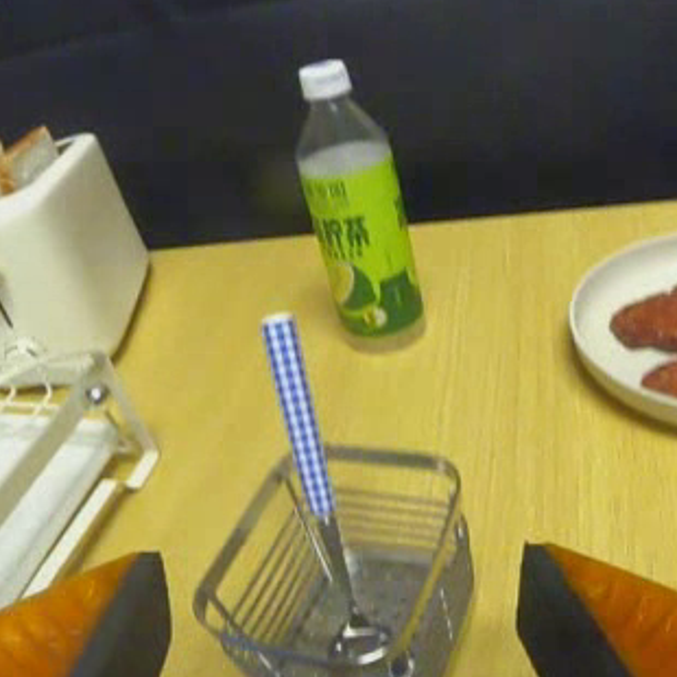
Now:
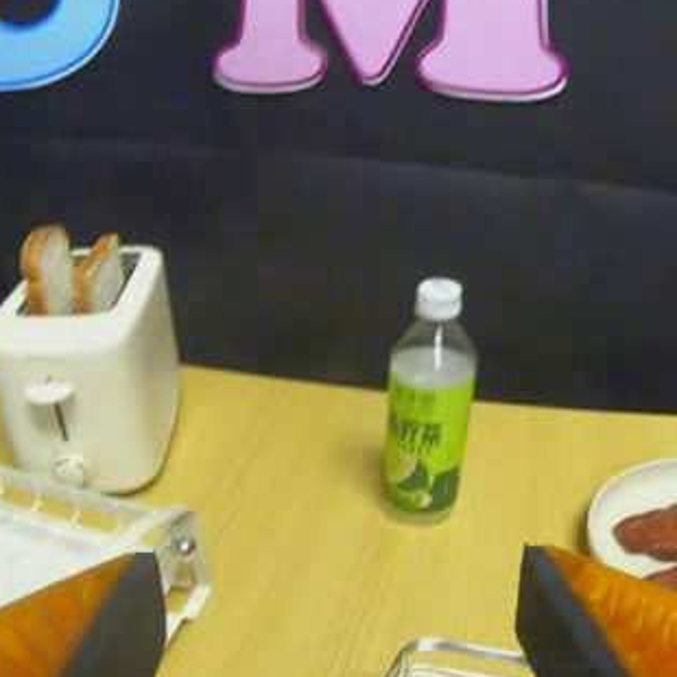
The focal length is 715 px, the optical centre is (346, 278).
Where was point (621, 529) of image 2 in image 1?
[616, 321]
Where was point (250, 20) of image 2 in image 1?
out of view
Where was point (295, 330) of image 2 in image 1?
[265, 197]
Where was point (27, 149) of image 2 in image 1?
out of view
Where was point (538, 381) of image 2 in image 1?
[533, 205]
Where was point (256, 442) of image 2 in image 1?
[223, 304]
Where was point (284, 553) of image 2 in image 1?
[243, 403]
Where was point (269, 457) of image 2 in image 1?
[235, 315]
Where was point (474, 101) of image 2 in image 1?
out of view
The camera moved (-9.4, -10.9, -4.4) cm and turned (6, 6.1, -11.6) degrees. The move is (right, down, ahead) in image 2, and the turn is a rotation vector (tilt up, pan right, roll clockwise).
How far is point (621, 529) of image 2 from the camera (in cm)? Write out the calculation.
Same point in image 1: (616, 321)
Lens distortion: too large to triangulate
Estimated depth ≈ 47.6 cm
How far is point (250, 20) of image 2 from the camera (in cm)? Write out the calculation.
Same point in image 1: out of view, so can't triangulate
Estimated depth ≈ 64.9 cm
